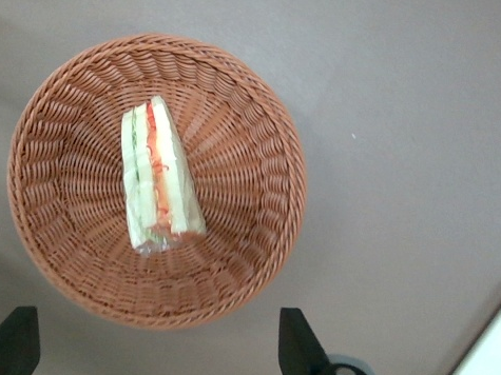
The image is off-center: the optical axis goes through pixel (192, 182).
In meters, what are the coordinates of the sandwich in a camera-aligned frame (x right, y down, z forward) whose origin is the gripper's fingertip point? [-0.010, -0.023, 0.166]
